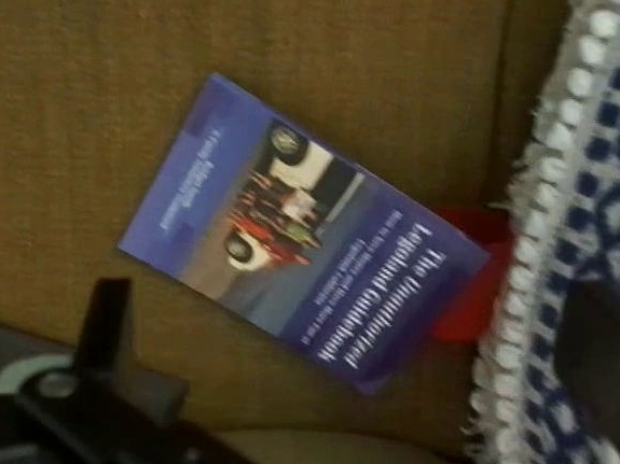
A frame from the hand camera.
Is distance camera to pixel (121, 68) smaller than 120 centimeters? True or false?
true
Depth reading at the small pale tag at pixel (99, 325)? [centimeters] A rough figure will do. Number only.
no small pale tag in view
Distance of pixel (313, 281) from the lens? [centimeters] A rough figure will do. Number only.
60
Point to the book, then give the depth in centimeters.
(301, 235), 59 centimeters
